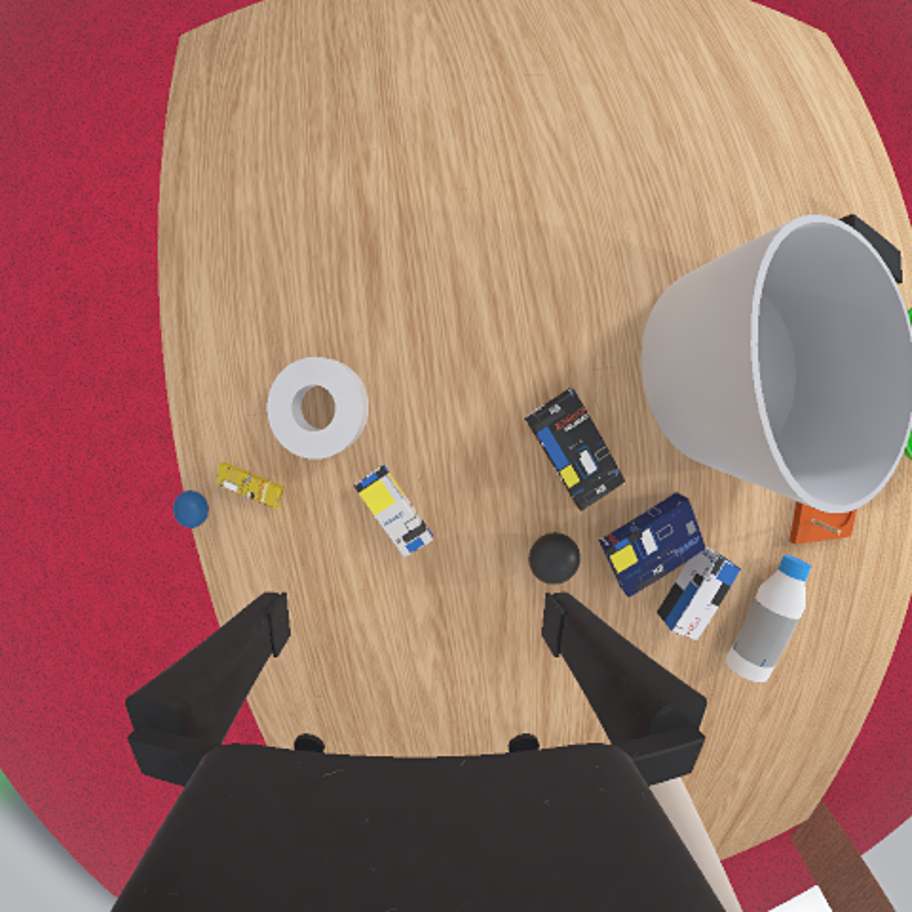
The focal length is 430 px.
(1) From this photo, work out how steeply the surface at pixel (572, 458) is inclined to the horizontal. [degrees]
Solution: 0
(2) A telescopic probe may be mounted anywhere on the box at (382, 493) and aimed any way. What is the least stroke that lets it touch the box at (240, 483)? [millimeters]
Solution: 58
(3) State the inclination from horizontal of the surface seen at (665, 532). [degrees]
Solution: 0
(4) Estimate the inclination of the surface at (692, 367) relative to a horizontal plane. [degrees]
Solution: 89
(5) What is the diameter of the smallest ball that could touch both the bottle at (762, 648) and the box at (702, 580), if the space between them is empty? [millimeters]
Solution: 51
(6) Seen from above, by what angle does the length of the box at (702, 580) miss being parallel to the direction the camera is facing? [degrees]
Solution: 20
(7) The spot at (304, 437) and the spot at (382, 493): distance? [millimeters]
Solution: 66
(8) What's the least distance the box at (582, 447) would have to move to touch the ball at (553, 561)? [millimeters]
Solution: 19
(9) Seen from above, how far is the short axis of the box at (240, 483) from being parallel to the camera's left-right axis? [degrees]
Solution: 75
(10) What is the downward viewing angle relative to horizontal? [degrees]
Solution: 81
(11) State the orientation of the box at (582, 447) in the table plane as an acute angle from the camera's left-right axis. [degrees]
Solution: 57
